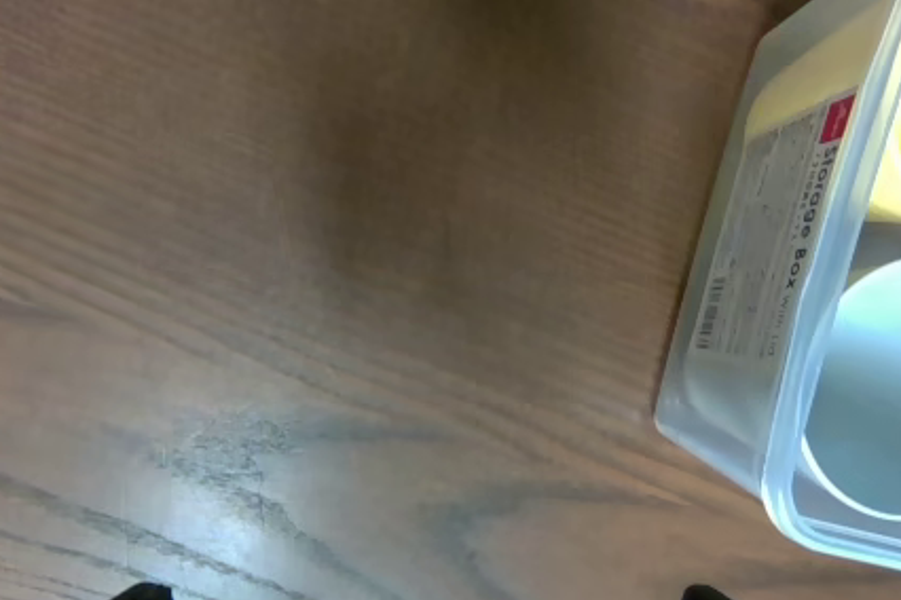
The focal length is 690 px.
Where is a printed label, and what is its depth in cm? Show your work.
Location: (773, 218)
Edge pixels: (735, 357), (802, 114)
Apparent size = √((802 − 735)² + (357 − 114)²) = 252 px
Physical size ≈ 7.5 cm
Depth = focal length × physical size ÷ apparent size = 690 × 7.5 ÷ 252 = 20.5 cm
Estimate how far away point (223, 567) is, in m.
0.27
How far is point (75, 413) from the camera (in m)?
0.25
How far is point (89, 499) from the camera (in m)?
0.26
